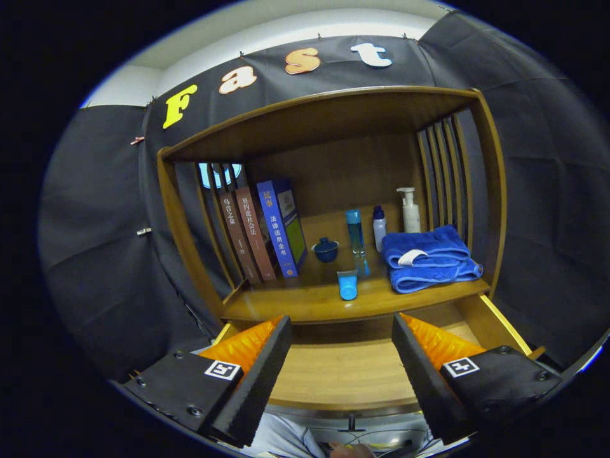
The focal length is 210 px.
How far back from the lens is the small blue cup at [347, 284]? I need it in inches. ~14.2 inches
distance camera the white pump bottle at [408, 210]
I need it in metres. ~0.479 metres
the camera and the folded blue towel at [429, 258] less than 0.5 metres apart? Yes
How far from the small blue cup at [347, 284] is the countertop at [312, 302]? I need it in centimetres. ~8.1 centimetres
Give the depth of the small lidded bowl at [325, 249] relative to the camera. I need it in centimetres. ~52.9 centimetres
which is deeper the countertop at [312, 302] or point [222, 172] Point [222, 172]
